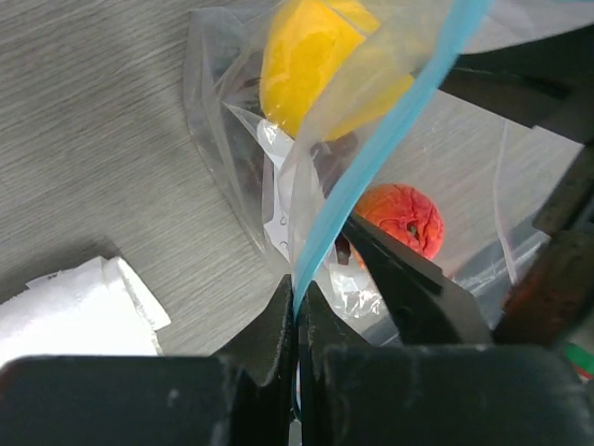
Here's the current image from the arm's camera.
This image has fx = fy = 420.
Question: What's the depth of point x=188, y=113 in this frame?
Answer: Judging by eye, point x=188, y=113 is 278 millimeters from the camera.

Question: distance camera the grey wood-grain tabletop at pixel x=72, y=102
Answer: The grey wood-grain tabletop at pixel x=72, y=102 sits 250 millimeters from the camera.

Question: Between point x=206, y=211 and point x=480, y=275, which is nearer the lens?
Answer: Measured from the camera, the closer of point x=480, y=275 and point x=206, y=211 is point x=206, y=211.

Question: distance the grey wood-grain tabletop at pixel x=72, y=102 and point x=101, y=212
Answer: Measured point to point, the grey wood-grain tabletop at pixel x=72, y=102 and point x=101, y=212 are 68 millimeters apart.

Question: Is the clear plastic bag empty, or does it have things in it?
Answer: The clear plastic bag has things in it.

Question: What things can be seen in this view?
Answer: There is a clear plastic bag with a blue edge, a yellow item, a round reddish-orange item, a white object, black gripper fingers and a grey wood-grain surface.

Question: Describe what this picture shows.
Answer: A black gripper is at a clear plastic bag with a blue edge, which holds a yellow item and a round reddish-orange item, on a grey wood-grain surface with a white object at the lower left.

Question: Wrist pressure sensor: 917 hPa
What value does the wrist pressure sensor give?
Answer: 917 hPa

